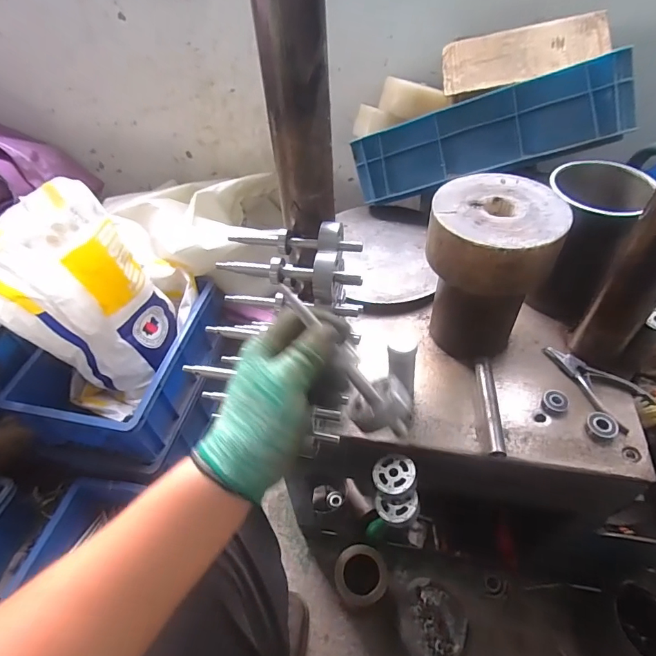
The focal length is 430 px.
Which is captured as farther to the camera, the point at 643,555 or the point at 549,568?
the point at 549,568

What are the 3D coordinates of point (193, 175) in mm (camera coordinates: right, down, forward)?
(-361, -407, 1158)

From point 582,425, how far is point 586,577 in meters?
0.39

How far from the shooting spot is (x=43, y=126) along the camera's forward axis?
3.693 feet

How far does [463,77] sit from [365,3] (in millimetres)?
290

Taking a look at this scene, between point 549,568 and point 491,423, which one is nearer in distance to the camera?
point 491,423

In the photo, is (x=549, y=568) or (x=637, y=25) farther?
(x=637, y=25)

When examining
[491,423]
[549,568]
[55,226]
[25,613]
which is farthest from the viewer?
[549,568]

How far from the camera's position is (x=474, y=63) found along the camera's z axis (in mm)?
698

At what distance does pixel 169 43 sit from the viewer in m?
0.96

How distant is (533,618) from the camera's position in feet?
2.54

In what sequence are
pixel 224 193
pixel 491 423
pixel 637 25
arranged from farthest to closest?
pixel 637 25, pixel 224 193, pixel 491 423

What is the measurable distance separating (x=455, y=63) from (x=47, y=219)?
693 millimetres

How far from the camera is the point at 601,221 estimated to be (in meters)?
0.64

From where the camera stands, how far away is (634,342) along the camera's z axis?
1.867 feet

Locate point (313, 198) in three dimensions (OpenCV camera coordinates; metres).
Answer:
(-0.017, -0.147, 0.492)

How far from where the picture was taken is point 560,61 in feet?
2.18

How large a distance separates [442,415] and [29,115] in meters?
1.25

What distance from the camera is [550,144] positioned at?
2.243 ft

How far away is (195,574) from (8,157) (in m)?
0.99

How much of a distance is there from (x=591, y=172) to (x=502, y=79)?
209 mm

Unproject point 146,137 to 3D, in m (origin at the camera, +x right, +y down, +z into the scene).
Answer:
(-0.464, -0.487, 1.108)

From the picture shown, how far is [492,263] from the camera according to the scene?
455mm
